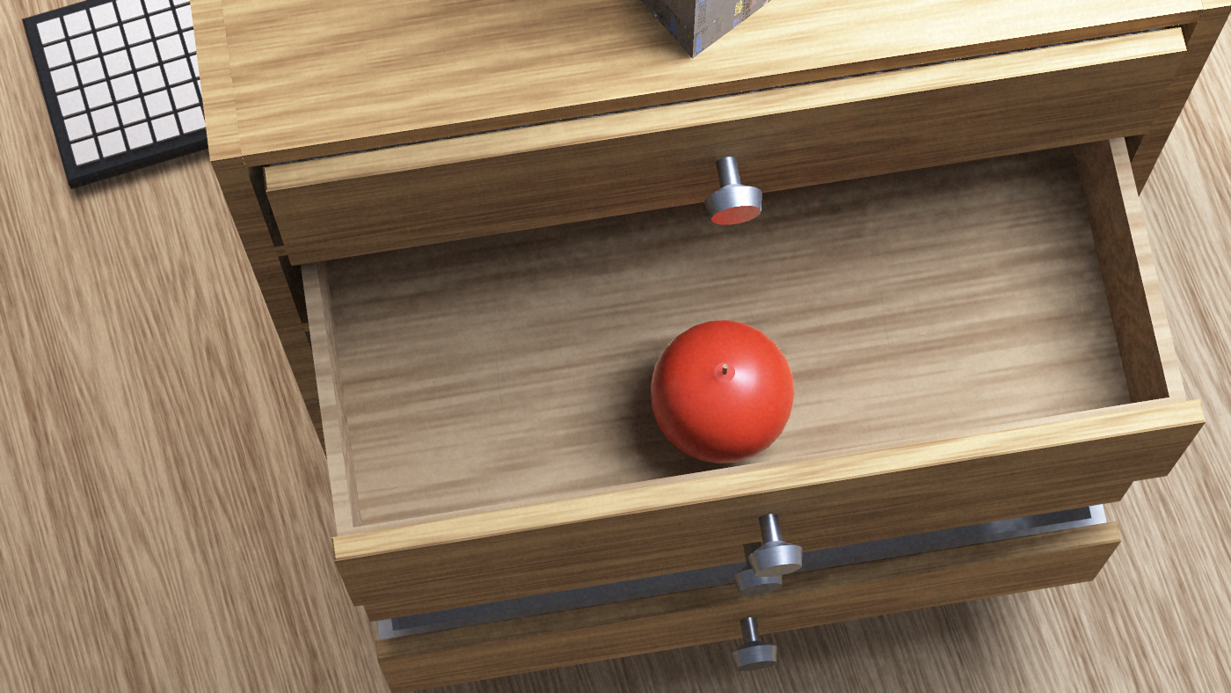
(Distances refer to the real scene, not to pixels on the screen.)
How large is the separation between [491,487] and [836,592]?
0.810 ft

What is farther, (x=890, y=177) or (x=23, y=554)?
(x=23, y=554)

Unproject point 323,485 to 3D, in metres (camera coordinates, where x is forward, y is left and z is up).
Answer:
(1.826, 0.195, -0.092)

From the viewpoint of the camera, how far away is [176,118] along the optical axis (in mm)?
1892

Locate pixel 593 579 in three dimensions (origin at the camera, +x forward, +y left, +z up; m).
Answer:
(1.525, 0.012, -0.129)

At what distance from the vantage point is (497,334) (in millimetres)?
1460

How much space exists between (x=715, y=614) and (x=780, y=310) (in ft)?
0.688

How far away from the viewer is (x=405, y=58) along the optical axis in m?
1.251

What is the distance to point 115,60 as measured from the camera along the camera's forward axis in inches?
74.89

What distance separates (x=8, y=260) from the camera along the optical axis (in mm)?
1875

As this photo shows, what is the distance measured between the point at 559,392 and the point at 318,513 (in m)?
0.415

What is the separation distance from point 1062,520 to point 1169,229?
0.973ft

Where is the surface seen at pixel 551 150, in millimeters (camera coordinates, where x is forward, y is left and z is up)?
(1259, 29, 90)

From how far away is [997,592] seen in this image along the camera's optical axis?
64.97 inches

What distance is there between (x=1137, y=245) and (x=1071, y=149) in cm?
12.0

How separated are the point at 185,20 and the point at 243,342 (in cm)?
23.6

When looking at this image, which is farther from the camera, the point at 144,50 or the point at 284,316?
the point at 144,50

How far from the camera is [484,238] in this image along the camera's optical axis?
58.13 inches

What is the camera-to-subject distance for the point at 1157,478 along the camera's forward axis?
1825 mm

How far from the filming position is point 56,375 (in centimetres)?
185.0
